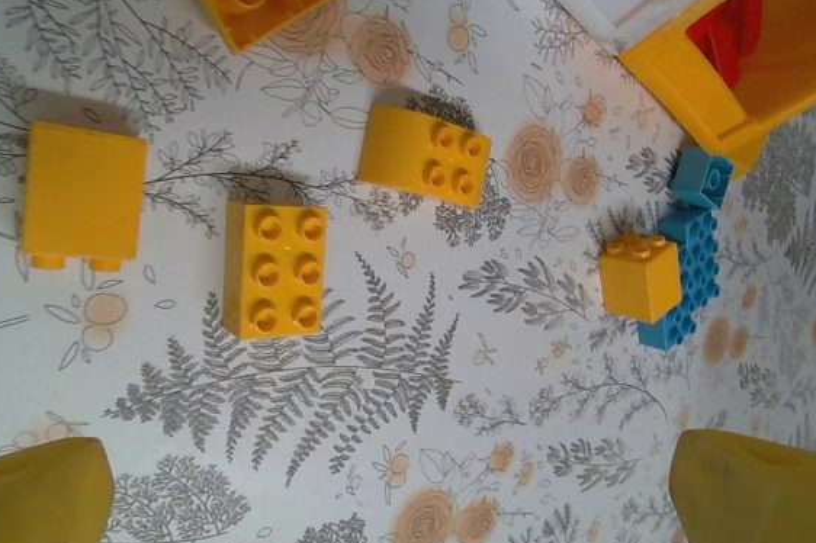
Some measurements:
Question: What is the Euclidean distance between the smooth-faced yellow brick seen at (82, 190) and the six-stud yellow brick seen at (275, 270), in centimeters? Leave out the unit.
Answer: 6.5

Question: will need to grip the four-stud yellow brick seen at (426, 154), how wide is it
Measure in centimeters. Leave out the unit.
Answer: 3.2

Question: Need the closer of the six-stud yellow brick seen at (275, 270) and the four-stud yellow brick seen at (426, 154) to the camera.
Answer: six-stud yellow brick

